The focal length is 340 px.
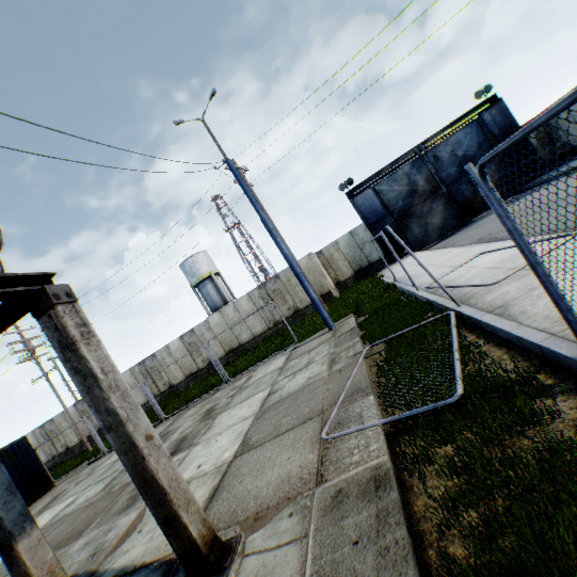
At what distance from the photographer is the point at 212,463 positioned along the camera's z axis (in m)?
6.59

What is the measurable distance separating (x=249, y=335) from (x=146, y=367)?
8.42 meters

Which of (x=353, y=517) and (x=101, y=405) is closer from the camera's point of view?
(x=353, y=517)

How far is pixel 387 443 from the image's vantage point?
4224mm

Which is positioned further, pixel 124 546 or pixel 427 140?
pixel 427 140

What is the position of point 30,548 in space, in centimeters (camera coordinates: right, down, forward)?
(-308, 311, 381)

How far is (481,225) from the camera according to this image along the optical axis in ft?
61.0

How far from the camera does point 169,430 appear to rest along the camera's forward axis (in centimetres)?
1287

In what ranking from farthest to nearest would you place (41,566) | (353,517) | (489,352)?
(489,352)
(41,566)
(353,517)

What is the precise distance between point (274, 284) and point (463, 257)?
510 inches

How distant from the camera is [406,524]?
2.86m

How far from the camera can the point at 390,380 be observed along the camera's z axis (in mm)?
5857

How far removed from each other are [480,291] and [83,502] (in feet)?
39.4

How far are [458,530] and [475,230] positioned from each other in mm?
18136

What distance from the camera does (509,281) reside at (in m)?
6.98

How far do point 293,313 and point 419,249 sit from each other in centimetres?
1004

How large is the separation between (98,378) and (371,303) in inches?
440

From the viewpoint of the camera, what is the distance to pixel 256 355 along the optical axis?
57.7 ft

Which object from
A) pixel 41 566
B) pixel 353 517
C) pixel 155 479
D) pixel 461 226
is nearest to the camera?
pixel 353 517

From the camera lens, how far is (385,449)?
3.87m

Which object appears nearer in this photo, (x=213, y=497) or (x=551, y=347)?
(x=551, y=347)

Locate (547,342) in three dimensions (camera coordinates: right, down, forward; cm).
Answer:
(298, 64, 413)

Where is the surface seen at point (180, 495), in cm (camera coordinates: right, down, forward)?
(-115, 220, 351)
